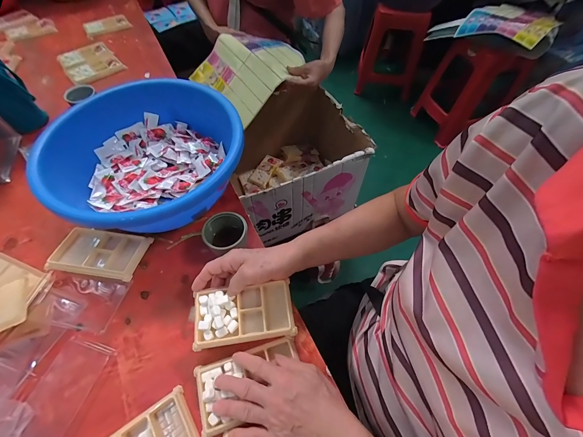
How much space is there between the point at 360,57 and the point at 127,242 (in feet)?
6.382

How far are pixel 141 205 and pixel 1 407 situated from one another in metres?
0.305

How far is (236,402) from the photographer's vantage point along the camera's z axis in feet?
1.034

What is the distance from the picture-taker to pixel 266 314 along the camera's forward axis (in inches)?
14.62

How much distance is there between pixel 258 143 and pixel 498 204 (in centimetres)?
103.7

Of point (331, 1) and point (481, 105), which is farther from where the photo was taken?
point (481, 105)

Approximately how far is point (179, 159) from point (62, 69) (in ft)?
1.768

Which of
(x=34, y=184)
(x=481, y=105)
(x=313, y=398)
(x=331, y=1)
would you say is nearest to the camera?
(x=313, y=398)

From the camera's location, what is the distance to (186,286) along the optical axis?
0.425 metres

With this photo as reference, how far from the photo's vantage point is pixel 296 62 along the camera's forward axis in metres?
0.780

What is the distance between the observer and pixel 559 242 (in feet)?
0.476

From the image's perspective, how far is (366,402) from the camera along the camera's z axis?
1.201 feet

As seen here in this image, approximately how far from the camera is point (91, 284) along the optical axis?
0.422 meters

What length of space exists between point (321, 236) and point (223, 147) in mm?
301

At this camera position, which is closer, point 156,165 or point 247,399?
point 247,399

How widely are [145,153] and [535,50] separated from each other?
5.016ft

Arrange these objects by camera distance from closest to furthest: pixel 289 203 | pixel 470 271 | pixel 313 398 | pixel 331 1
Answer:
pixel 470 271 < pixel 313 398 < pixel 289 203 < pixel 331 1

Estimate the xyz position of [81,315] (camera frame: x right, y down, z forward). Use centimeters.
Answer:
(-31.4, 14.5, 39.8)

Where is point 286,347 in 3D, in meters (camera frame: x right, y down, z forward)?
(-0.007, 0.184, 0.377)

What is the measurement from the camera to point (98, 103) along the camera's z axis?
0.495 m

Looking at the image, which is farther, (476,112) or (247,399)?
(476,112)

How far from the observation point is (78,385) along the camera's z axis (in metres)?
0.352

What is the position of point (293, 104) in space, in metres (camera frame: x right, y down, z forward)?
(0.007, -0.406, 0.946)
